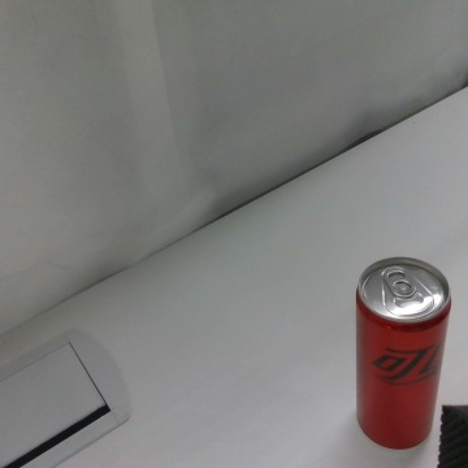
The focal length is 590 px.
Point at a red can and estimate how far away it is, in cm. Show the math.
Location: (402, 286)
Edge pixels: (356, 352), (442, 352)
Size in the image = 442 − 356 = 86 px
Real size ≈ 4.9 cm
Depth = focal length × real size / size in the image = 590 × 4.9 / 86 = 33.6 cm
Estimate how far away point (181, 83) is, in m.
0.529
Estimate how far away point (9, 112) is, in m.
0.450
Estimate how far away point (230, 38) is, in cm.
53.6
